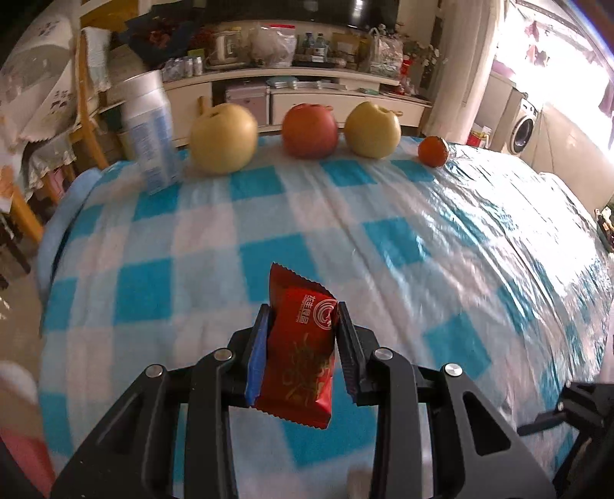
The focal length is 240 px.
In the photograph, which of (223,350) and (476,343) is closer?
(223,350)

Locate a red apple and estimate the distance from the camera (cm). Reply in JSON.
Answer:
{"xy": [310, 130], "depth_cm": 24.9}

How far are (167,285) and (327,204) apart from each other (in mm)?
162

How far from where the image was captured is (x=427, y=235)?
21.3 centimetres

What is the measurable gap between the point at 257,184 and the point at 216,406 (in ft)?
0.728

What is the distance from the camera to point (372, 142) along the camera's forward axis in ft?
0.901

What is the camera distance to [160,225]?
19.3 centimetres

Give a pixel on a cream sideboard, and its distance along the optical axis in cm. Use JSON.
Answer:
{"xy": [307, 82], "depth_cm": 105.4}

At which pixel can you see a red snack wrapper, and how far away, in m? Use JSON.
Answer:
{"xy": [299, 345], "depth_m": 0.101}

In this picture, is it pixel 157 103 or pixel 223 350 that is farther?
pixel 157 103

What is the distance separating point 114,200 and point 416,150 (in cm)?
45.9

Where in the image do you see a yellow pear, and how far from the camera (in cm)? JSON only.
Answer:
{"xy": [224, 138], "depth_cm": 21.0}

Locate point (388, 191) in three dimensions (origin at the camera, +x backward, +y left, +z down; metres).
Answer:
(-0.253, -0.099, -0.068)

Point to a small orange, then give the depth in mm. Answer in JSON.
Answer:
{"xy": [433, 152], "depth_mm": 298}

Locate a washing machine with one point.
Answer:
(524, 128)

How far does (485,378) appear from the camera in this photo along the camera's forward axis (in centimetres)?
12.1

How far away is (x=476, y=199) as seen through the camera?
276mm

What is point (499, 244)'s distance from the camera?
0.219 meters

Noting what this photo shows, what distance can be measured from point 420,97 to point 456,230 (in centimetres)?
171.4

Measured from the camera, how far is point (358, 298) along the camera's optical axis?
6.46 inches

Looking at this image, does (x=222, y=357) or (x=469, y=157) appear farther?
(x=469, y=157)

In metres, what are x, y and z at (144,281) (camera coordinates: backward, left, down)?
(-0.154, 0.125, 0.025)

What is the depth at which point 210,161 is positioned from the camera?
0.224 meters
